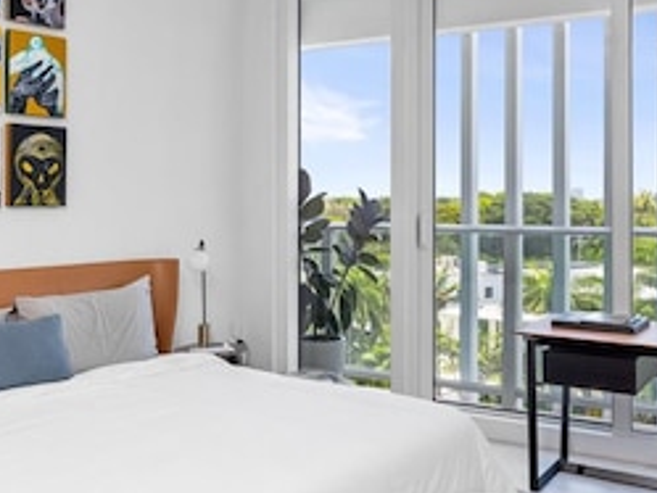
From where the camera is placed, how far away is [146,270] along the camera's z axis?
14.2 feet

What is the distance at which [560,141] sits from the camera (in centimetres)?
442

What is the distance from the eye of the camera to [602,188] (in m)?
4.22

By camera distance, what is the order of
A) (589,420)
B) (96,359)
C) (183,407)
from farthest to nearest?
(589,420), (96,359), (183,407)

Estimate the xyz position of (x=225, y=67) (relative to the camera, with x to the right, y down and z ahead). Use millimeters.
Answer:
(-620, -1078, 4959)

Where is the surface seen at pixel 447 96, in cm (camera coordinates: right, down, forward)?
(65, -84, 464)

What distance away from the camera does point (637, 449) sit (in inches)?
161

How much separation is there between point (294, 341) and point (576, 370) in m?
1.98

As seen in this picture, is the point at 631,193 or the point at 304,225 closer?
the point at 631,193

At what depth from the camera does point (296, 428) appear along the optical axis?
273 centimetres

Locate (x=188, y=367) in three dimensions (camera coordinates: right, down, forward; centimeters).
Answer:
(-61, 52, 361)

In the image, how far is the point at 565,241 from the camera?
4.46m

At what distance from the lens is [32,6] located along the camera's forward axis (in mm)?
3791

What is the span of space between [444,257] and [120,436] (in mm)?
2562

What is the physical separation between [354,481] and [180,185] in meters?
2.64

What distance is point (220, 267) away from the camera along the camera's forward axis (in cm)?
496

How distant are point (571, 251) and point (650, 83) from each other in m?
0.95

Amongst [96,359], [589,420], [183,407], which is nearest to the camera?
[183,407]

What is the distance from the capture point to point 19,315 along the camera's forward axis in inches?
139

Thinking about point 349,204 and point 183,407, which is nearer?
point 183,407

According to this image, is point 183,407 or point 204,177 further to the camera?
point 204,177

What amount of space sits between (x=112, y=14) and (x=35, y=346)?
6.18 ft

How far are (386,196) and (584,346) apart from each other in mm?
1704
